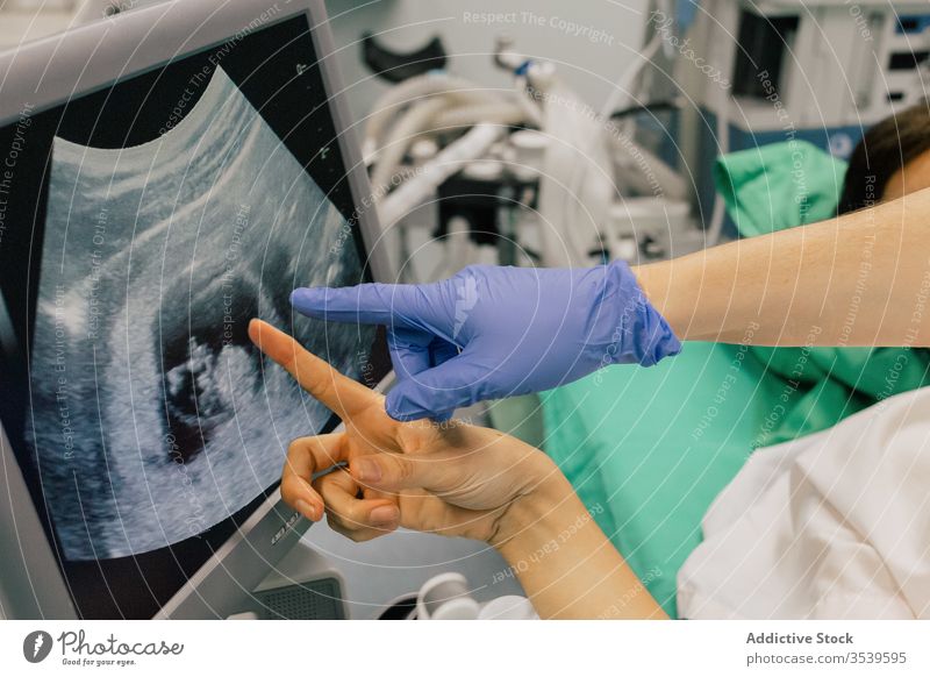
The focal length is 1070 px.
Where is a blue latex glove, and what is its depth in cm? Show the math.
Pixel: (500, 332)
Opposite edges: (294, 307), (667, 325)
Span in the image = √((667 − 294)² + (325 − 307)²) = 373 px
Physical span ≈ 21.0 cm
Distance = focal length × physical span ÷ span in the image = 1070 × 21.0 ÷ 373 = 60.2 cm
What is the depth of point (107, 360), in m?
0.511
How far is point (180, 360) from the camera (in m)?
0.541
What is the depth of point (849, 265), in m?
0.632
